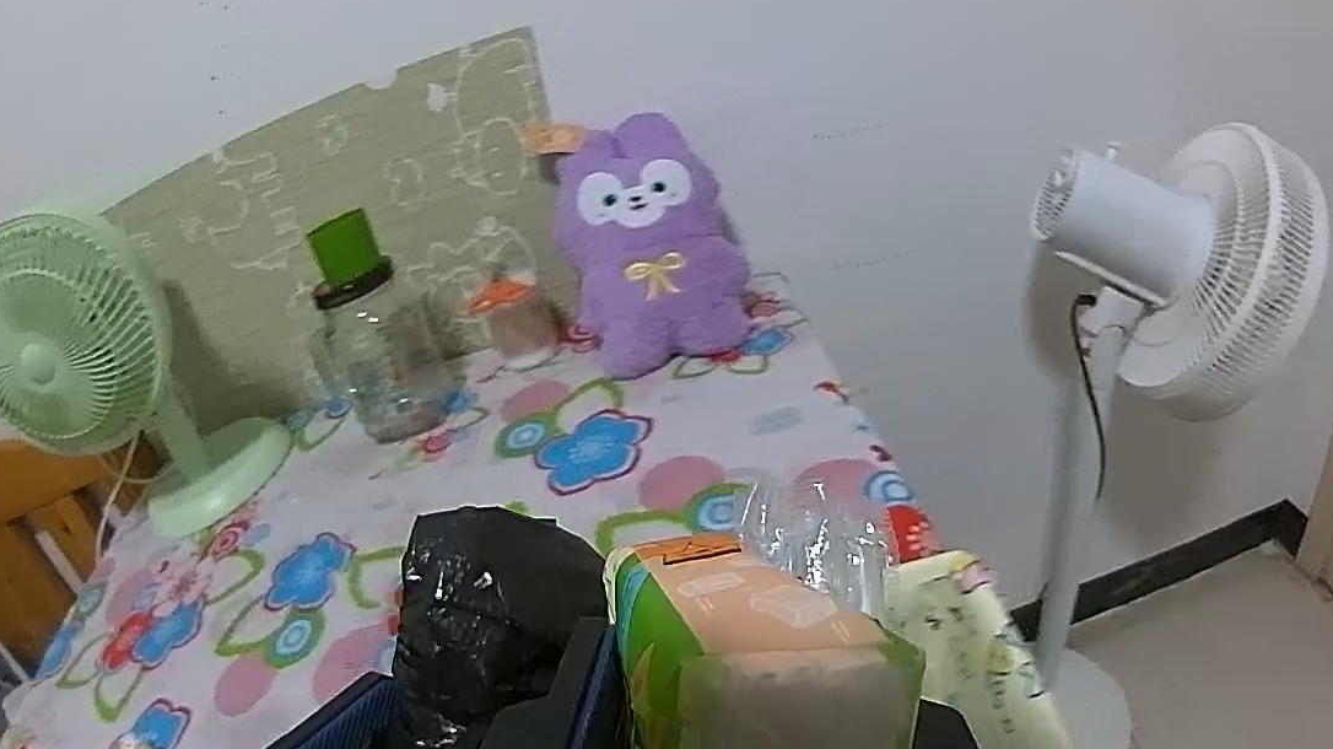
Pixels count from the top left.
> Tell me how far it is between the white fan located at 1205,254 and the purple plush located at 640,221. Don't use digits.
Forty-nine centimetres.
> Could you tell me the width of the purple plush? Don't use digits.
Thirteen centimetres.
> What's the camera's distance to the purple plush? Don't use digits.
Fifty-seven centimetres.
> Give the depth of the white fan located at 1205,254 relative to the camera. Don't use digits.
Fifty-five centimetres.
